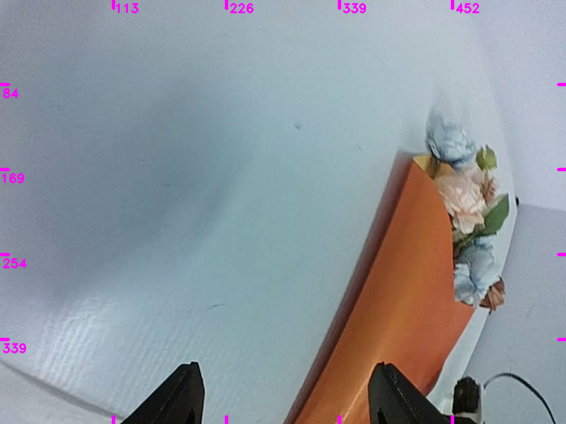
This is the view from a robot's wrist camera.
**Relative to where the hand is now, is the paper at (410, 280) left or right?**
Right

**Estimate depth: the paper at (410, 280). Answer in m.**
0.235 meters

